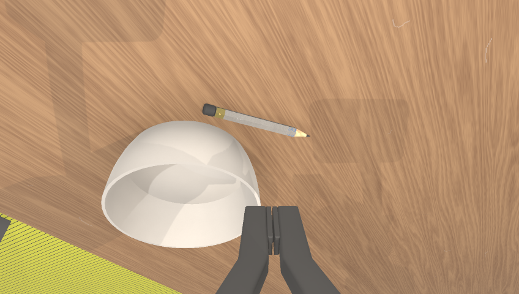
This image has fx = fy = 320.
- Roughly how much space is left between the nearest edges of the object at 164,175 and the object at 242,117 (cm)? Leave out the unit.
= 1.0
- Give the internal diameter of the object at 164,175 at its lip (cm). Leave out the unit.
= 11.0
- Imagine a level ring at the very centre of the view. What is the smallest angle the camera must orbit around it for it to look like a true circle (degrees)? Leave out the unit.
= 46
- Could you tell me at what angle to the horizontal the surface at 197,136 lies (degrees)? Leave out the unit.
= 80
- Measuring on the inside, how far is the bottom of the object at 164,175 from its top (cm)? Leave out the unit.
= 4.0
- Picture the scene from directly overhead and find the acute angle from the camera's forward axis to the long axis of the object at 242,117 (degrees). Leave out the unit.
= 63
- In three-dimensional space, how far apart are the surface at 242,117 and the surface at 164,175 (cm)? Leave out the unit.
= 8.9
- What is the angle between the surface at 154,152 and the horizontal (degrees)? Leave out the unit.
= 87
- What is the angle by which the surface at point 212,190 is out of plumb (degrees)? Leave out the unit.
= 90
